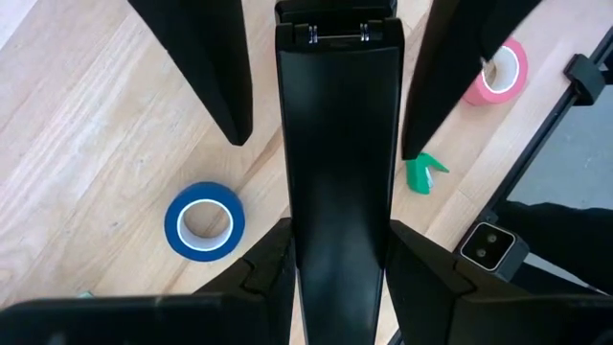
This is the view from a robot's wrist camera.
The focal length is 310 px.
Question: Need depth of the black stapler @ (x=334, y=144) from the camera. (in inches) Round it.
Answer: 3in.

